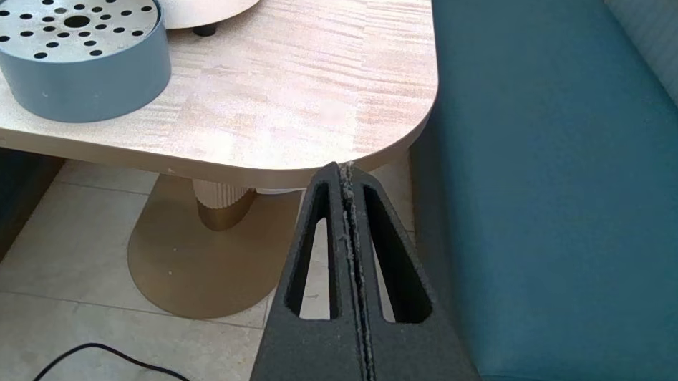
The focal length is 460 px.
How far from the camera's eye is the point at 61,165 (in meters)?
1.142

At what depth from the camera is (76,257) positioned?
988 mm

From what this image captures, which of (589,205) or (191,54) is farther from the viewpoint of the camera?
(589,205)

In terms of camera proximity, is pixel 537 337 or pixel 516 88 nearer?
pixel 537 337

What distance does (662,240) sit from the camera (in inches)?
29.63

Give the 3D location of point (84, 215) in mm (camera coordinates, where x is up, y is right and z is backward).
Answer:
(-61, -618, -1062)

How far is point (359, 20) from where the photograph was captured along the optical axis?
0.468m

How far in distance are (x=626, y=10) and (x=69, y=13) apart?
1.471 metres

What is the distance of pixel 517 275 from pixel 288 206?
0.628 metres

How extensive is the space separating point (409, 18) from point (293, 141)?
0.232m

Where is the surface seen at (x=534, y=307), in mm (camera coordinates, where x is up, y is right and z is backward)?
(-157, 260, -635)

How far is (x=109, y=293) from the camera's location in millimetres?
946

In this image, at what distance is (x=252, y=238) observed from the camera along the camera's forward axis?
1082 millimetres

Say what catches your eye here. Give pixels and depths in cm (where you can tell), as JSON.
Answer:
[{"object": "drip tray", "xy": [77, 47], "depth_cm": 29.4}, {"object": "floor cable", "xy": [114, 352]}]

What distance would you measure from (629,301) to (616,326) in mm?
53

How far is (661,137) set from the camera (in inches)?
36.65

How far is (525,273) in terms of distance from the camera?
67.0cm

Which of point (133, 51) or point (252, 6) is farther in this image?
point (252, 6)
